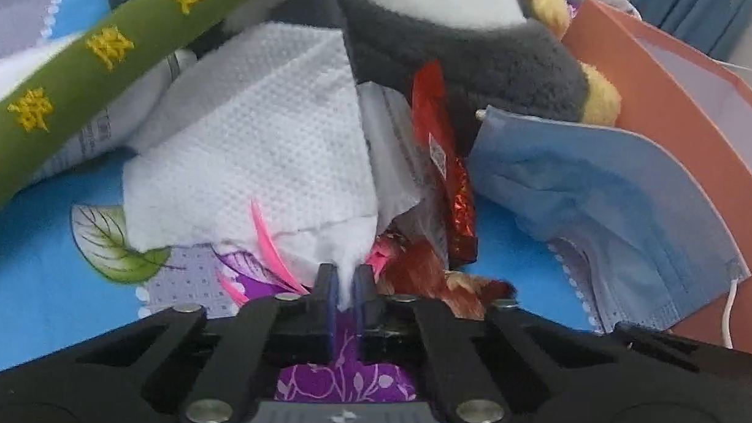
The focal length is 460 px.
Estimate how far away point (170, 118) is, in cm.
20.3
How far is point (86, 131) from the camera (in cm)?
17.3
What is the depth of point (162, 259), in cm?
17.8
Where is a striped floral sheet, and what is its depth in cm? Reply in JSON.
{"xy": [40, 274], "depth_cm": 15.2}
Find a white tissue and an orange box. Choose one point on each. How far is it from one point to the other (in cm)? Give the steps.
White tissue: pixel (261, 146), depth ≈ 20.9 cm
Orange box: pixel (715, 127), depth ≈ 18.3 cm
Gap in the image plane ≈ 23.3 cm
Depth gap = 20.9 - 18.3 = 2.6 cm
Distance = sqrt(gap in the image plane^2 + depth gap^2) = sqrt(23.3^2 + 2.6^2) = 23.4 cm
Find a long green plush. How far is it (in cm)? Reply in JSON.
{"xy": [151, 29], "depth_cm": 15.8}
